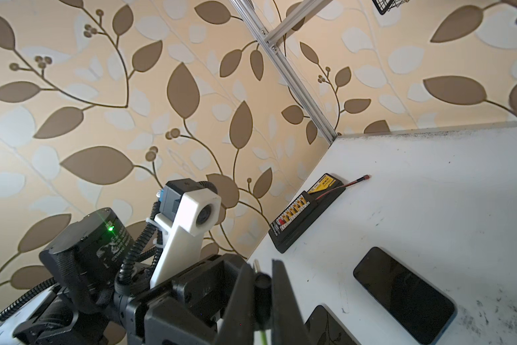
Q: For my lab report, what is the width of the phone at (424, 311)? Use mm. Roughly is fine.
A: 71 mm.
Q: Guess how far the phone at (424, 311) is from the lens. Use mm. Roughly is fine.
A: 327 mm.
